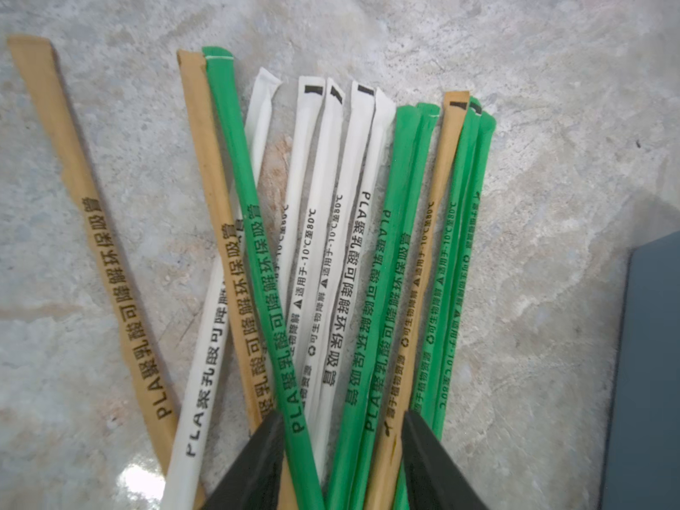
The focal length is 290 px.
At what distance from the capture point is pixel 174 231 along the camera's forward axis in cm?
13.3

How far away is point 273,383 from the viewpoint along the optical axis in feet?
0.384

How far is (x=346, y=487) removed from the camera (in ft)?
0.391

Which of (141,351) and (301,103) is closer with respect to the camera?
(141,351)

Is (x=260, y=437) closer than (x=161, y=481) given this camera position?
Yes

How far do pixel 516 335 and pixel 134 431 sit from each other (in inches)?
7.31

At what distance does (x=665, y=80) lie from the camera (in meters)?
0.233

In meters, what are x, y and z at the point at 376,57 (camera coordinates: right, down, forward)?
(0.023, -0.114, 0.177)

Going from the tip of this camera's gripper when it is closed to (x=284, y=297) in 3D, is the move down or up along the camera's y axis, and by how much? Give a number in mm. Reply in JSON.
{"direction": "up", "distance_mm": 33}

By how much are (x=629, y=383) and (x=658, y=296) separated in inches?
1.92

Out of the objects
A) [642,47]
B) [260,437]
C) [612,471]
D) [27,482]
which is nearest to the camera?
[260,437]

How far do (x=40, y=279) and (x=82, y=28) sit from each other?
0.117 m

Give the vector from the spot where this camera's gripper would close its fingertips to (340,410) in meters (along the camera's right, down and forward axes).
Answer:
(-0.002, 0.015, 0.035)

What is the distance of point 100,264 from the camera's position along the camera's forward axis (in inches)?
4.70

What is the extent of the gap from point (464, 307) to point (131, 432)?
0.526 ft

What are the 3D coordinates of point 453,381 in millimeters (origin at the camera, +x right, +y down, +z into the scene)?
(58, 60, 144)

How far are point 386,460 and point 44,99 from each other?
215mm

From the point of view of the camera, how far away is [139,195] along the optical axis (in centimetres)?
13.3

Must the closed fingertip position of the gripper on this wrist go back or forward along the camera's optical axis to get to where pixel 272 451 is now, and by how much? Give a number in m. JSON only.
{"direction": "back", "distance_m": 0.017}

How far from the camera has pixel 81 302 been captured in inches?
4.72

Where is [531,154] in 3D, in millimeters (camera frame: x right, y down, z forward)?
(127, -62, 186)

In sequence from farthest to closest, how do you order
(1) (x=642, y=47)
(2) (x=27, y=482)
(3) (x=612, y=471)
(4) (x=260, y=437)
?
(1) (x=642, y=47)
(3) (x=612, y=471)
(2) (x=27, y=482)
(4) (x=260, y=437)

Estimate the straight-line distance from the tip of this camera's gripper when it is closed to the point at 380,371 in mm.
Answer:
40

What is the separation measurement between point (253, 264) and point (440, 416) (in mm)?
107

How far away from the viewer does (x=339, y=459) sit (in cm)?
12.1

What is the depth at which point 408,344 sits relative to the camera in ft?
0.447
